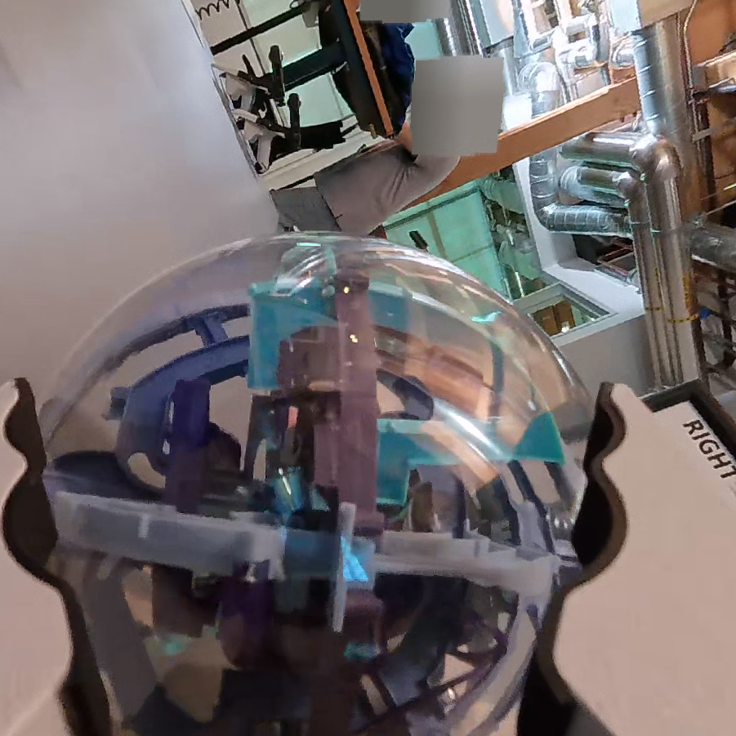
(1) Distance from camera: which is greater, the spot at pixel (547, 125) or the spot at pixel (82, 287)?
Solution: the spot at pixel (547, 125)
(2) Of the two, the spot at pixel (281, 582) and the spot at pixel (717, 684), which is closest to the camera?
Solution: the spot at pixel (717, 684)
(3) I need to know: is the spot at pixel (720, 473) over 330 mm from the camera? True or false?
Solution: true
(4) Which one is closer up, the spot at pixel (626, 52) or the spot at pixel (9, 196)?
Solution: the spot at pixel (9, 196)
